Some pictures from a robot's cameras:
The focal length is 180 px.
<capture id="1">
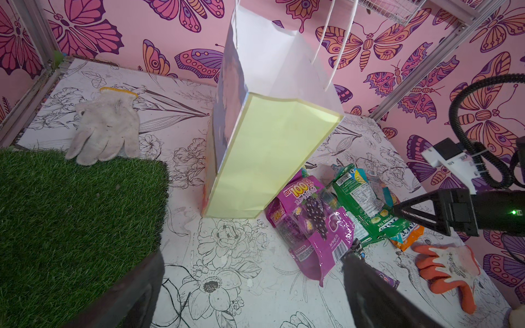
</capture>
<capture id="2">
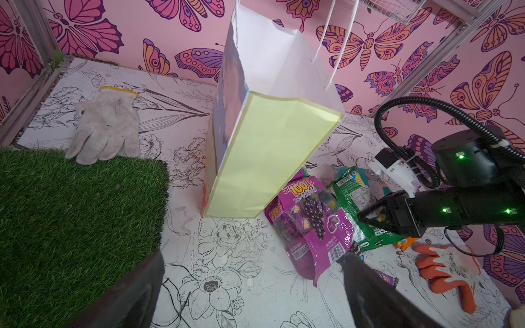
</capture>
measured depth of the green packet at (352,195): 407 mm
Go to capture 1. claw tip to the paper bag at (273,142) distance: 134 mm
